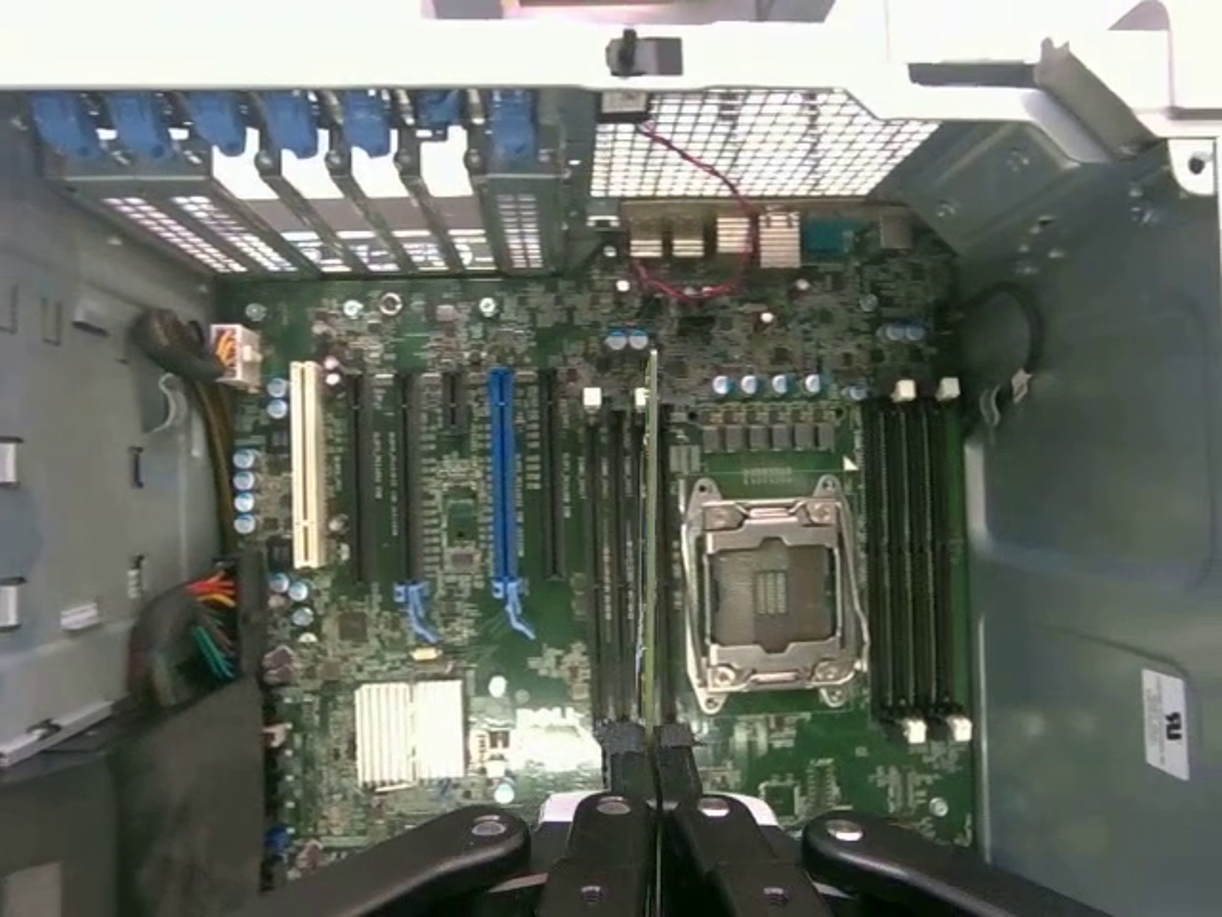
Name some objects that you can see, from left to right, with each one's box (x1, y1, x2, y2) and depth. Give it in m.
1. blue expansion slot: [29, 92, 103, 160], 0.203 m
2. blue expansion slot: [103, 92, 176, 160], 0.204 m
3. green motherboard: [223, 231, 974, 875], 0.329 m
4. white expansion slot: [290, 361, 327, 567], 0.312 m
5. blue expansion slot: [340, 90, 391, 159], 0.210 m
6. black RAM slot: [346, 374, 378, 585], 0.320 m
7. blue expansion slot: [393, 583, 439, 644], 0.311 m
8. black RAM slot: [395, 374, 424, 583], 0.319 m
9. black RAM slot: [441, 371, 468, 434], 0.321 m
10. blue expansion slot: [489, 367, 535, 640], 0.314 m
11. black RAM slot: [538, 369, 565, 581], 0.324 m
12. black RAM slot: [582, 420, 613, 722], 0.331 m
13. black RAM slot: [607, 411, 634, 718], 0.329 m
14. black RAM slot: [655, 405, 682, 724], 0.330 m
15. black RAM slot: [863, 403, 895, 718], 0.335 m
16. black RAM slot: [884, 405, 915, 713], 0.336 m
17. black RAM slot: [901, 403, 938, 714], 0.338 m
18. black RAM slot: [928, 405, 959, 711], 0.338 m

